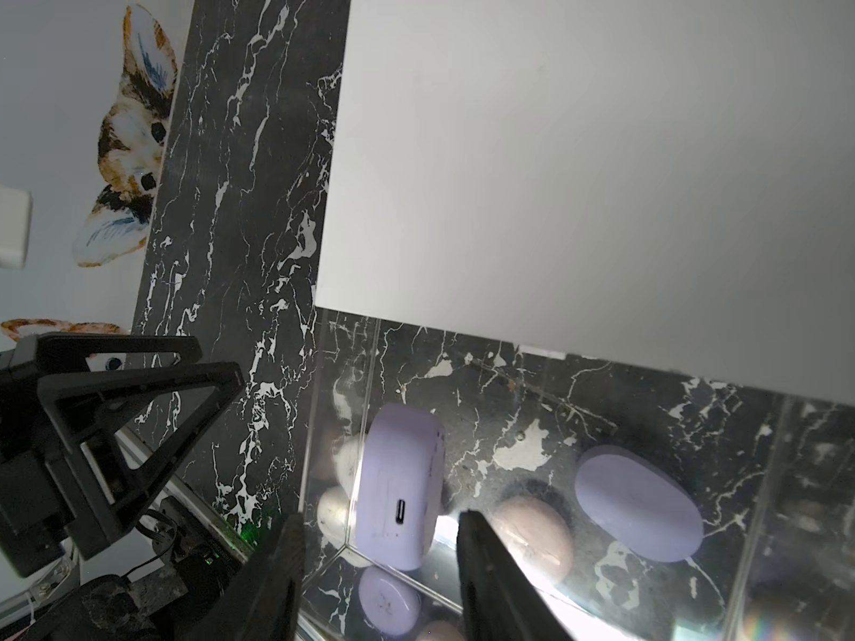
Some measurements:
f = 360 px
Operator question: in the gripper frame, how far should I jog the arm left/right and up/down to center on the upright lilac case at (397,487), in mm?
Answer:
right 7 millimetres; down 51 millimetres
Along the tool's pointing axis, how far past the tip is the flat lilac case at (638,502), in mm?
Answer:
approximately 68 millimetres
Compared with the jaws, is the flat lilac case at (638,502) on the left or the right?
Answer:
right
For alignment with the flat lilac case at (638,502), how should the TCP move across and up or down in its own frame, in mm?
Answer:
right 134 millimetres; down 74 millimetres
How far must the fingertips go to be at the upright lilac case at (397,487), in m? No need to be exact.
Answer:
approximately 0.08 metres
